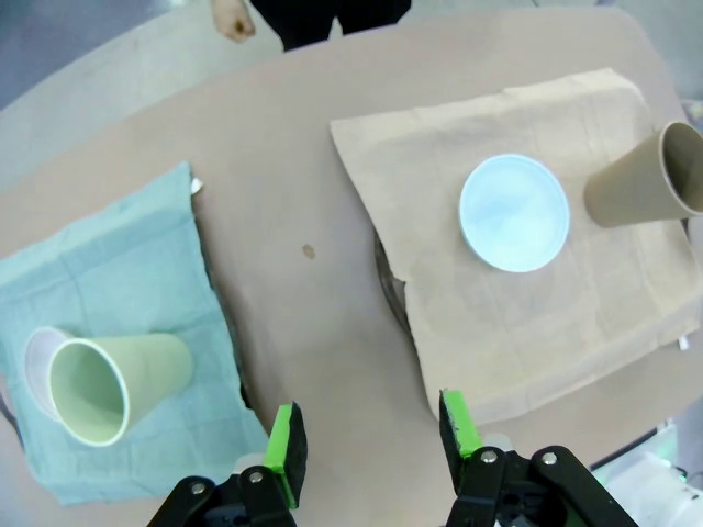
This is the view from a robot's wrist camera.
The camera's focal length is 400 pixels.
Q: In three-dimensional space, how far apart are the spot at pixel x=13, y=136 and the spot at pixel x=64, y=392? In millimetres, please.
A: Roughly 1514 millimetres.
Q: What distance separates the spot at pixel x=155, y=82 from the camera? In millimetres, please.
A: Roughly 1169 millimetres.
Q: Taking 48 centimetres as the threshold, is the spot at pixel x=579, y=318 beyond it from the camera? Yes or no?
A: No.
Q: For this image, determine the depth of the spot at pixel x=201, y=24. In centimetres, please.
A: Roughly 118.6 centimetres.
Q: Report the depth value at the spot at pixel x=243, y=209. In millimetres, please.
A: Roughly 411 millimetres.
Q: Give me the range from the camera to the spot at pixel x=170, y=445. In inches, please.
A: Roughly 15.0 inches.
